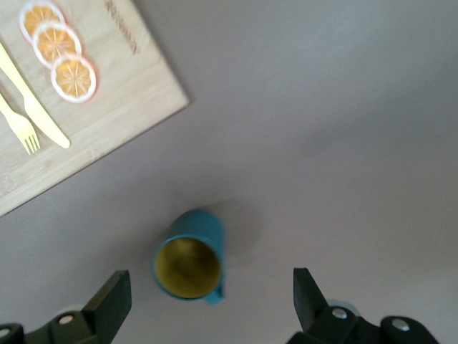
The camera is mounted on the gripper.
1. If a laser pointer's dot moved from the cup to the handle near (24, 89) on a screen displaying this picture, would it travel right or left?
Left
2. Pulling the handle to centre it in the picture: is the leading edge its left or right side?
Right
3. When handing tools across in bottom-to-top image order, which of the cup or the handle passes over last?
The handle
